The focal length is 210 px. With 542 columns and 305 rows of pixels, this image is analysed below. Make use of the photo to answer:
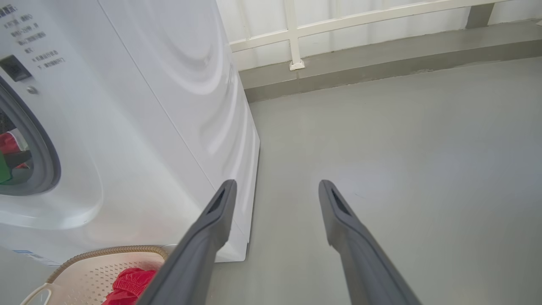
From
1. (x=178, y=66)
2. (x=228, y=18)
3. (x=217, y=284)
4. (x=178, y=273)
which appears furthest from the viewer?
(x=228, y=18)

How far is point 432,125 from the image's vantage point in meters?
0.682

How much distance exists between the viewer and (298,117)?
89.2 centimetres

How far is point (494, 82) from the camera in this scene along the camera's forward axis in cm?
76.4

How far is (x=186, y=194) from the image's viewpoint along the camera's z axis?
0.292 metres

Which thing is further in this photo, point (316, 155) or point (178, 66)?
point (316, 155)

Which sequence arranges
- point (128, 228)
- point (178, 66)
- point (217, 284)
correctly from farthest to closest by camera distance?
point (217, 284), point (128, 228), point (178, 66)

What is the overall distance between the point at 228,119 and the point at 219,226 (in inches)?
16.88

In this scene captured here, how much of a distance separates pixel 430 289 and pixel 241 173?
46.0 centimetres

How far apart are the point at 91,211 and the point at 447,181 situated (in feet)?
2.586

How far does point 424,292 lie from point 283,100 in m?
0.895

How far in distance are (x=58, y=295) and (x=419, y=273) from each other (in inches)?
29.30

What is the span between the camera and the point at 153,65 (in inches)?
9.61

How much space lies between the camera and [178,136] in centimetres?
28.0

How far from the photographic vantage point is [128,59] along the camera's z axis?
0.682 ft

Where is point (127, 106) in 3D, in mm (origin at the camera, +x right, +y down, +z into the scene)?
(-141, -63, 203)

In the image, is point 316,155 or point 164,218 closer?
point 164,218

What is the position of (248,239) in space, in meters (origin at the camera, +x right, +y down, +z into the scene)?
(-0.053, 0.174, 0.512)

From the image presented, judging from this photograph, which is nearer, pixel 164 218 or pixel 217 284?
pixel 164 218

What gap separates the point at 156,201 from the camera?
0.304 metres

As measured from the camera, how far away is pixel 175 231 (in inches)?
14.62

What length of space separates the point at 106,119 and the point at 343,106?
847mm

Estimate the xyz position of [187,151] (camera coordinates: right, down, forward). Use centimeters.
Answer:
(-11.9, -2.6, 29.7)
